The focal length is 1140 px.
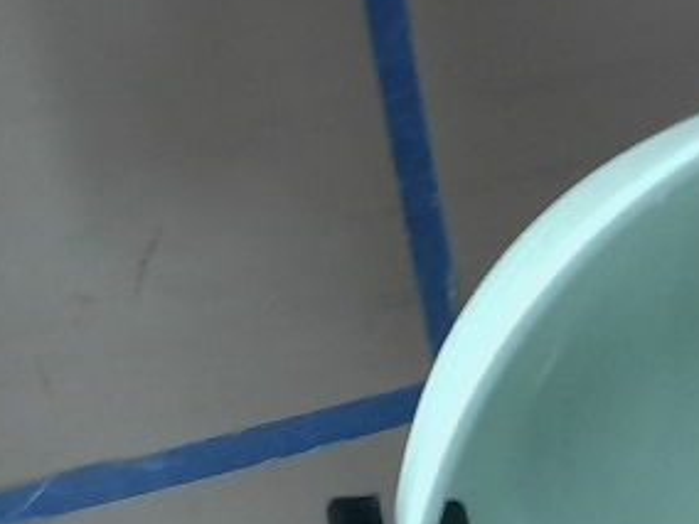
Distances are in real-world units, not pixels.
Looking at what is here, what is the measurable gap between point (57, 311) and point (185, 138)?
2.06 inches

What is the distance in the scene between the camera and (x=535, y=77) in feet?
0.930

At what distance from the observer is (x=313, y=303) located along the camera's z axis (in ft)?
0.941

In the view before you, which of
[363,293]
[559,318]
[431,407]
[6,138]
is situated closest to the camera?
[431,407]

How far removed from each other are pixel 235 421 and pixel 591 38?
0.131 meters

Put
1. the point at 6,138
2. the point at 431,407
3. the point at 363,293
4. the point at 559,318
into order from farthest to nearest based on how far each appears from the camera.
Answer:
the point at 363,293 > the point at 6,138 > the point at 559,318 > the point at 431,407

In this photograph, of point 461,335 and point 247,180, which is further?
point 247,180

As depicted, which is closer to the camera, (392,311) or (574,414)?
(574,414)

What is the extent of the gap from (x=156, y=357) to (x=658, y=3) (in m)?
0.153

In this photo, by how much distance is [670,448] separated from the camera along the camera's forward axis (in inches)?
7.49

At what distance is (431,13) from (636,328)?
121 millimetres

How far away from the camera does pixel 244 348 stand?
0.939 feet

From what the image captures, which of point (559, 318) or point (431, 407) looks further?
point (559, 318)

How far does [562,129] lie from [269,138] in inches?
2.91

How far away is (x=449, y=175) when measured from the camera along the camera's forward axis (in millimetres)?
286

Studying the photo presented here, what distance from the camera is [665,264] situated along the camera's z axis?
7.00 inches

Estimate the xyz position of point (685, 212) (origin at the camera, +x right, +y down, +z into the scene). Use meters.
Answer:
(0.050, -0.007, 0.173)

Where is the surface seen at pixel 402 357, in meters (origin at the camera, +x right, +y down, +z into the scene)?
(0.013, 0.024, 0.293)

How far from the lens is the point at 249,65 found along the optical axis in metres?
0.272

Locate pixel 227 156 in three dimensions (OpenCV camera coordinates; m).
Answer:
(-0.030, -0.026, 0.276)

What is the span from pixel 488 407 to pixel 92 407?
13.5 centimetres

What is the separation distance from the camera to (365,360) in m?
0.292

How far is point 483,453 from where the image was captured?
180 millimetres
